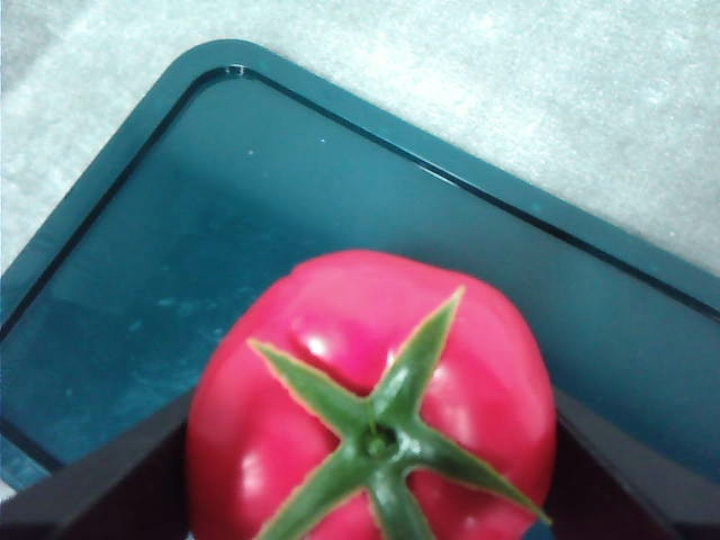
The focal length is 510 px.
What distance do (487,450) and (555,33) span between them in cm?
15.8

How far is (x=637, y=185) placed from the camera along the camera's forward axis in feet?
0.55

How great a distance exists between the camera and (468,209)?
16.5 centimetres

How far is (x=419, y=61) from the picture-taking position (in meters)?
0.18

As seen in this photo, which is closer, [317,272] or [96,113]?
[317,272]

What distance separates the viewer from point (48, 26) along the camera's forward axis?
198mm

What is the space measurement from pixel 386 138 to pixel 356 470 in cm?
11.7

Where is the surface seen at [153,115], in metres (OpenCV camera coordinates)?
(-0.075, -0.054, 0.179)

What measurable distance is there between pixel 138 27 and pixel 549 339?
187 mm

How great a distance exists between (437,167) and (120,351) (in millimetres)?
117

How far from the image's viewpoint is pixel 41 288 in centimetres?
16.6

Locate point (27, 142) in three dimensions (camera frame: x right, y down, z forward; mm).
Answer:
(-124, -46, 185)

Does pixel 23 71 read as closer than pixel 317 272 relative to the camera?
No

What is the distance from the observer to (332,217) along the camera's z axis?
167 mm

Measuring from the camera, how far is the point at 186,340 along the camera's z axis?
6.26 inches

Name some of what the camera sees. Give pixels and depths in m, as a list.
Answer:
- tomato (372,394): 0.087 m
- tray (169,226): 0.170 m

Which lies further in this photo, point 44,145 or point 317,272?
point 44,145

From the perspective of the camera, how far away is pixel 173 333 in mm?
160
